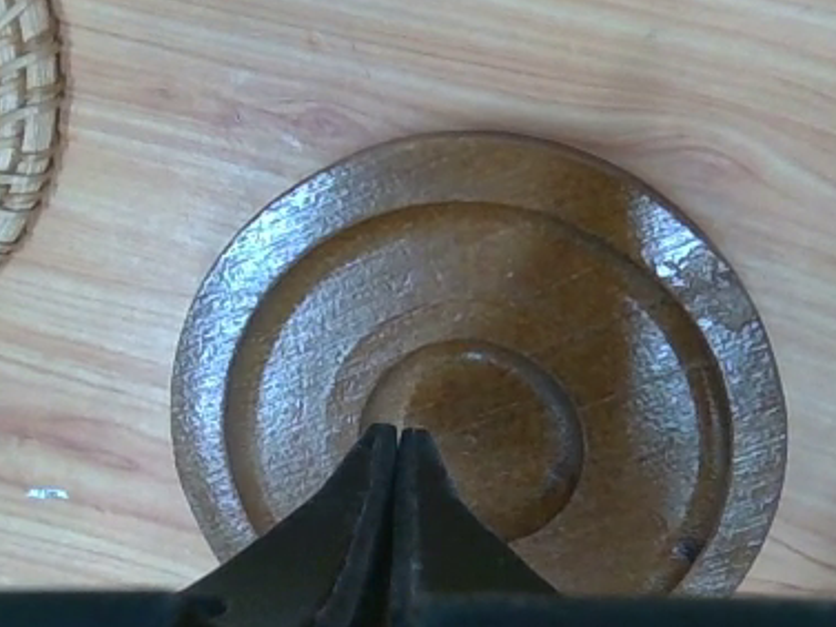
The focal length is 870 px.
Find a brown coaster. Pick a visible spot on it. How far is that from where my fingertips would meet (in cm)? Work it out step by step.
Where the fingertips would meet: at (397, 451), depth: about 14.9 cm
Brown coaster: at (488, 289), depth: about 14.5 cm
Ahead = object depth - fingertip depth = 14.5 - 14.9 = -0.4 cm
Right of the fingertips: about 1.5 cm
Down from the fingertips: about -2.8 cm
Straight-line distance = sqrt(ahead^2 + right^2 + down^2) = sqrt((-0.4)^2 + 1.5^2 + (-2.8)^2) = 3.2 cm
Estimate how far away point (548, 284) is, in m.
0.144
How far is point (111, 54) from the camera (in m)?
0.150
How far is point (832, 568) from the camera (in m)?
0.161
